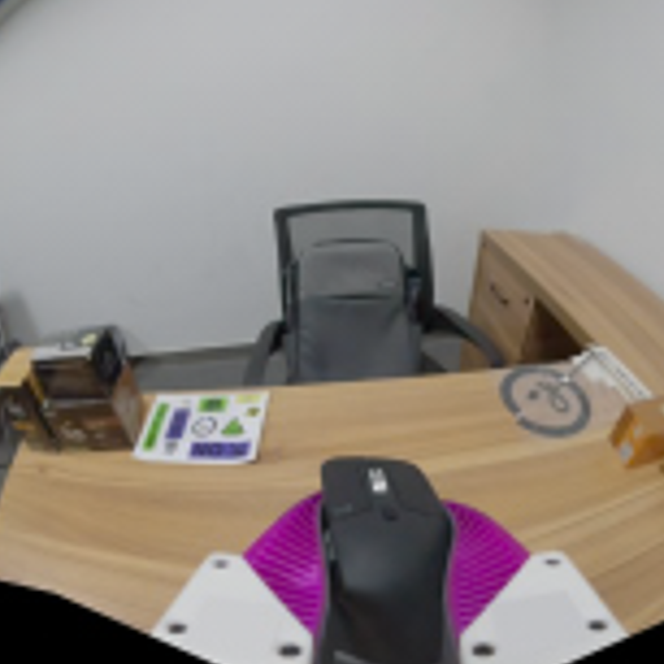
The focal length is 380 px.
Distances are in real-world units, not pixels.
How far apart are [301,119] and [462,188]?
739 millimetres

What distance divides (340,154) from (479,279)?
2.440 ft

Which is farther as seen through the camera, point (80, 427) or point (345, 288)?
point (345, 288)

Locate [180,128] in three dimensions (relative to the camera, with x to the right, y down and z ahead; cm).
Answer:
(-65.6, -83.7, 130.2)

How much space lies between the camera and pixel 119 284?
1640 millimetres

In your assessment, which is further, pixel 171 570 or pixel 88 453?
pixel 88 453

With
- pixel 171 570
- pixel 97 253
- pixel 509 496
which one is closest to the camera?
pixel 171 570

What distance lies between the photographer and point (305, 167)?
144.3 centimetres

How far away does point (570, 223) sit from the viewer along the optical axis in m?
1.35

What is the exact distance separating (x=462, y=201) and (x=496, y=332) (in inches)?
26.72

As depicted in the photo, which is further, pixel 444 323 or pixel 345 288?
pixel 444 323

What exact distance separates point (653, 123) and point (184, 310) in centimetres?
207.7

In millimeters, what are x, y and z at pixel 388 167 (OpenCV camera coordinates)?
(211, -683, 1453)

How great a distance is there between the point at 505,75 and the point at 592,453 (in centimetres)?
153.6

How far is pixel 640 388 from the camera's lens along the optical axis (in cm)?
52.6

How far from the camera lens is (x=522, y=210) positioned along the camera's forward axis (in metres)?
1.54

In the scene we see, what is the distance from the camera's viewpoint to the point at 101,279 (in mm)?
1616

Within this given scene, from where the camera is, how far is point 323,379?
0.89m

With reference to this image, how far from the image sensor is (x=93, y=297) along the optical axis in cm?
165.3

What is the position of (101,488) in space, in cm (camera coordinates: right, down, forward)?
(-33.9, 20.9, 43.0)

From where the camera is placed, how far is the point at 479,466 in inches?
17.58

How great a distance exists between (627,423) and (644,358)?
328 mm

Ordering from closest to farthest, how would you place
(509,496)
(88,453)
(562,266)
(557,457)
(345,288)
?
(509,496), (557,457), (88,453), (345,288), (562,266)
